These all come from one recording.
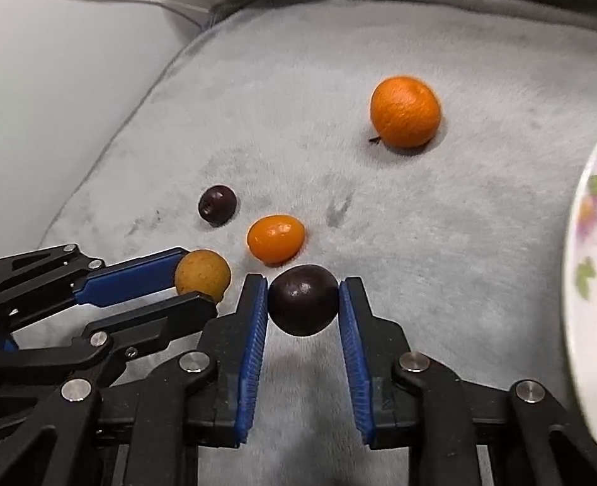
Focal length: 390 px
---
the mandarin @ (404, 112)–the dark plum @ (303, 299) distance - 105 millimeters
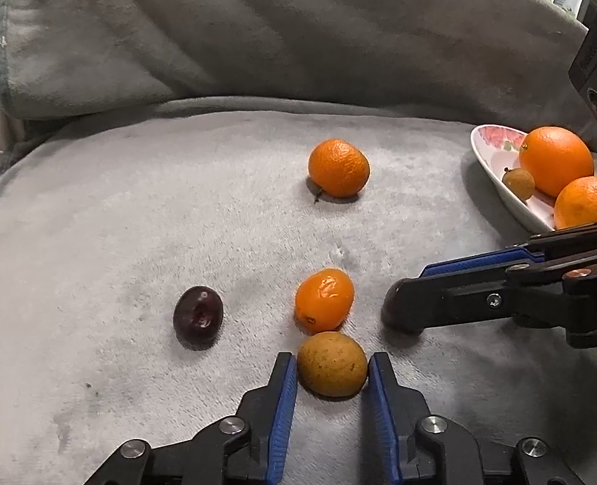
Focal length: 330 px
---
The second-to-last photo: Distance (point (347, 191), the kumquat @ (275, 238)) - 45 millimeters
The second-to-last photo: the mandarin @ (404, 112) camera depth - 172 millimeters
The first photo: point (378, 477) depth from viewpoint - 128 millimeters
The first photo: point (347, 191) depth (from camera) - 199 millimeters
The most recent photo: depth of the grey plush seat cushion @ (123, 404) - 105 millimeters
